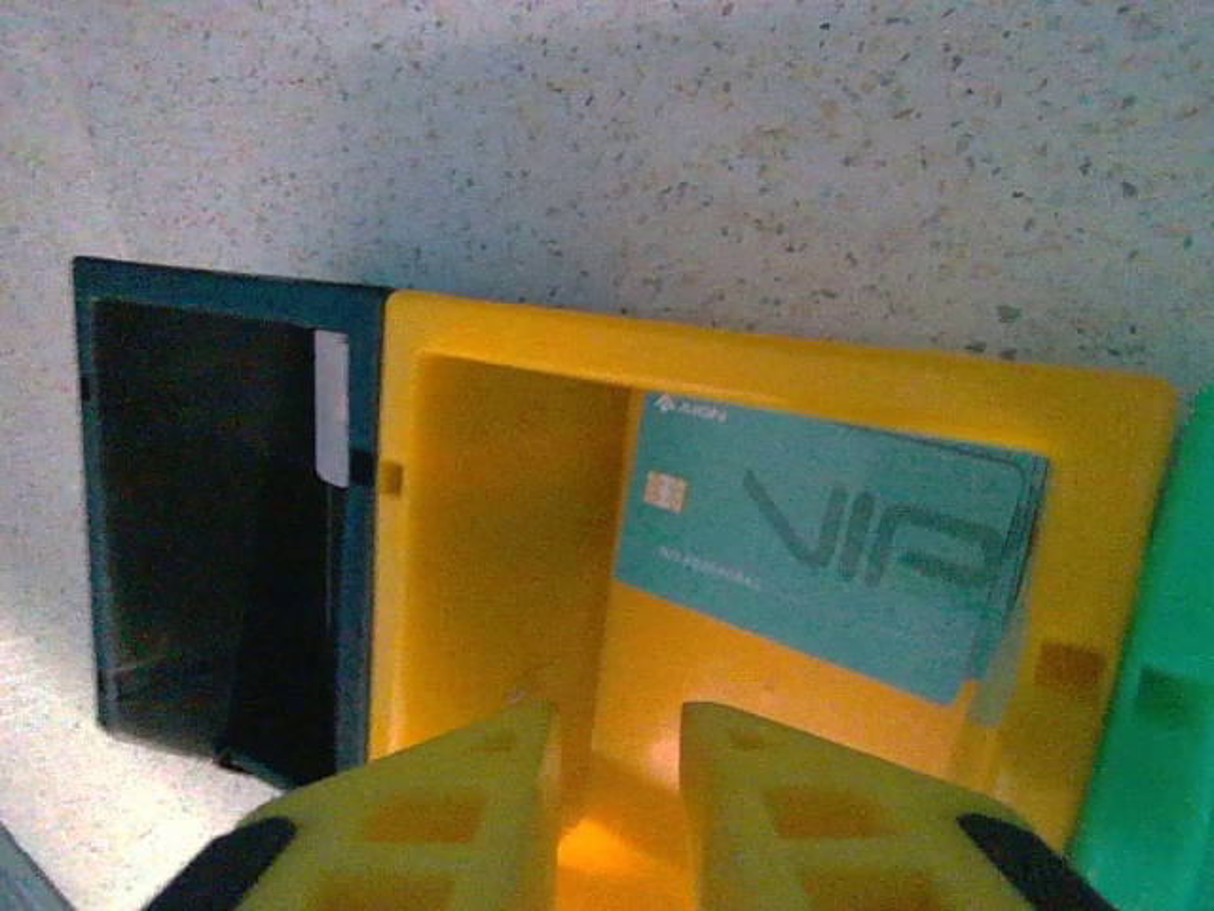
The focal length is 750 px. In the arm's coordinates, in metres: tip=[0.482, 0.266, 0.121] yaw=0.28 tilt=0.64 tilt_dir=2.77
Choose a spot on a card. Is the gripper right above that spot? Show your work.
Card: at (814, 549)
Going straight down, the gripper lands at: (818, 583)
Error right in the picture ≈ -0.001 m
Error up in the picture ≈ 0.009 m
Picture right, in the arm's axes = (cos(yaw), sin(yaw)) = (cos(0.28), sin(0.28)) = (0.961, 0.276)
Picture up, in the arm's axes = (-sin(yaw), cos(yaw)) = (-0.276, 0.961)
Move = error right · picture right + error up · picture up = -0.001 · (0.961, 0.276) + 0.009 · (-0.276, 0.961) = (-0.003, 0.008) m
Goal = tip + move = (0.482, 0.266) + (-0.003, 0.008) = (0.479, 0.274) m
Distance to move = √((-0.003)² + 0.008²) = 0.009 m
Lined up (within 0.02 m)? 0.009 < 0.02, so yes
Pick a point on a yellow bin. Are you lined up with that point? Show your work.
Yellow bin: at (761, 353)
Going straight down, the gripper lands at: (818, 583)
Error right in the picture ≈ 0.010 m, ignoring height (the point only appears left of the landing spot because of the viewpoint)
Error up in the picture ≈ 0.049 m
Picture right, in the arm's axes = (cos(yaw), sin(yaw)) = (cos(0.28), sin(0.28)) = (0.961, 0.276)
Picture up, in the arm's axes = (-sin(yaw), cos(yaw)) = (-0.276, 0.961)
Move = error right · picture right + error up · picture up = 0.010 · (0.961, 0.276) + 0.049 · (-0.276, 0.961) = (-0.004, 0.050) m
Goal = tip + move = (0.482, 0.266) + (-0.004, 0.050) = (0.478, 0.316) m
Distance to move = √((-0.004)² + 0.050²) = 0.050 m
Lined up (within 0.02 m)? 0.050 ≥ 0.02, so no
